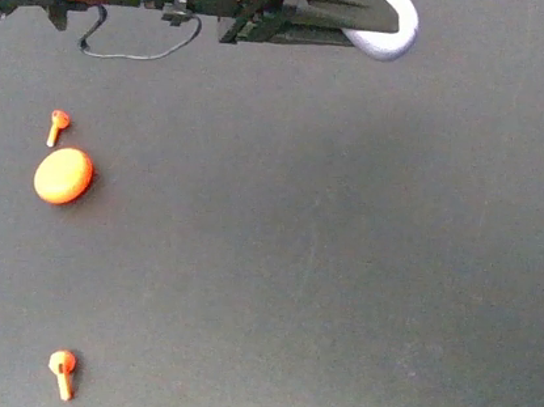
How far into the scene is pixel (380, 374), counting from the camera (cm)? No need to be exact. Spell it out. thirty-two centimetres
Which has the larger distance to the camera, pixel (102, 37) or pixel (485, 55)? pixel (102, 37)
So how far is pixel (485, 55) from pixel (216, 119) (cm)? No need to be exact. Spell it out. twenty-one centimetres
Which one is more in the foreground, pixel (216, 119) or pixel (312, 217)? pixel (312, 217)
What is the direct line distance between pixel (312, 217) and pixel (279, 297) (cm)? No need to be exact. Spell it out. six centimetres
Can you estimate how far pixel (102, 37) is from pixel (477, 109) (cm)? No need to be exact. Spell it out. thirty-nine centimetres
